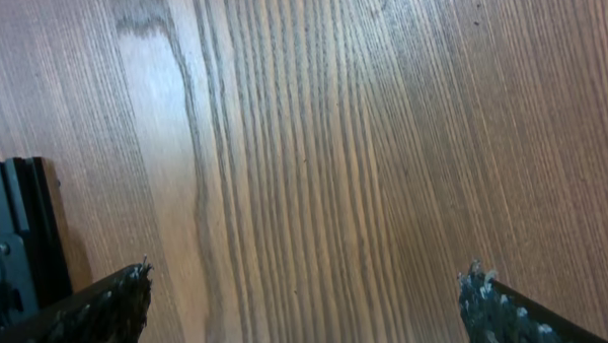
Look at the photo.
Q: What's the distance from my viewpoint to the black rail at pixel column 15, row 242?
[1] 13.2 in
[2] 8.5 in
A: [2] 8.5 in
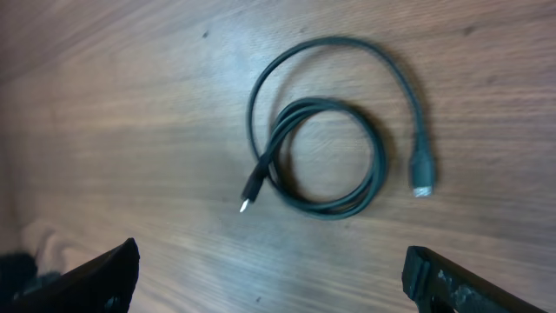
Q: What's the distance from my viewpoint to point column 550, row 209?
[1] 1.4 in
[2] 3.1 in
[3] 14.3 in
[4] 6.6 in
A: [4] 6.6 in
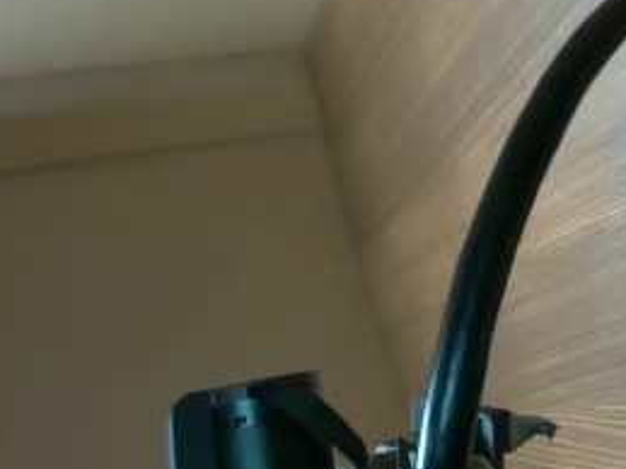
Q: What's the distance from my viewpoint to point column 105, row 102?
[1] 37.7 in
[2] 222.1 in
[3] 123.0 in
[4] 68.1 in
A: [1] 37.7 in
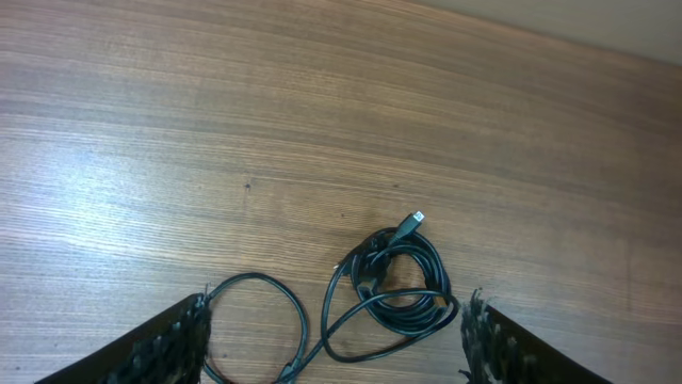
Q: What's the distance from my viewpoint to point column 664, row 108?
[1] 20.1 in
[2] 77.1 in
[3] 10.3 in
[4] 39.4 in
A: [1] 20.1 in
